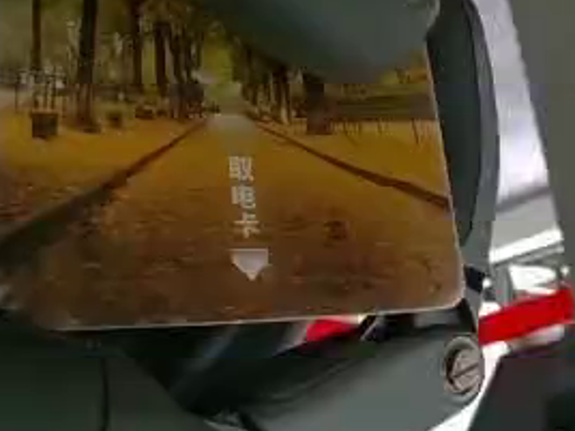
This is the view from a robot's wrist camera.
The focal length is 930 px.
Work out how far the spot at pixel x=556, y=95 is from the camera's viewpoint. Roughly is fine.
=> Roughly 40 inches.
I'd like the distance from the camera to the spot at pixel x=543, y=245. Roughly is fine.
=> It's roughly 135 inches from the lens.
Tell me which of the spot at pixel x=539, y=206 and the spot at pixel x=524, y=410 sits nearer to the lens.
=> The spot at pixel x=524, y=410.
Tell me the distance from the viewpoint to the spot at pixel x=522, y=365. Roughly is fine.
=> Estimated at 41 inches.
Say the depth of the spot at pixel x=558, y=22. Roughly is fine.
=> 40 inches from the camera.
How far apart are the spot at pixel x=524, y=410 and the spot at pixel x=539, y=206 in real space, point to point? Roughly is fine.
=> Close to 98 inches.
